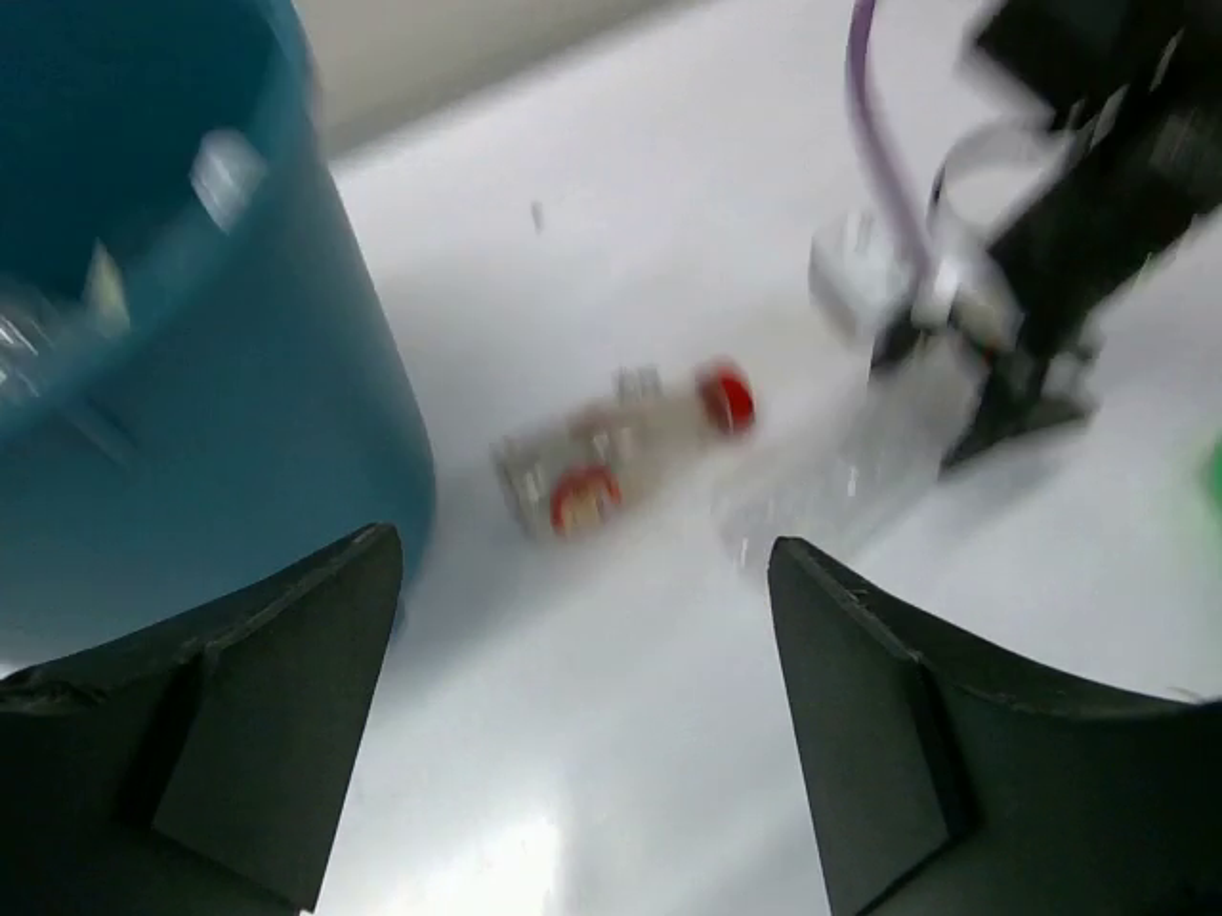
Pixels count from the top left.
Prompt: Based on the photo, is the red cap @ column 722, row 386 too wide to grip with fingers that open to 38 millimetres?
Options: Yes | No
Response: No

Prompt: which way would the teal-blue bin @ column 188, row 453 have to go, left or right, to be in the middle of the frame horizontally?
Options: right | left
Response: right

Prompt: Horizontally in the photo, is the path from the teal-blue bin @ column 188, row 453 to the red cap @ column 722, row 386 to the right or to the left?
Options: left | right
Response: right

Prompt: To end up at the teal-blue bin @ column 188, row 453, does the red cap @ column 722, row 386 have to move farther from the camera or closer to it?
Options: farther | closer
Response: closer

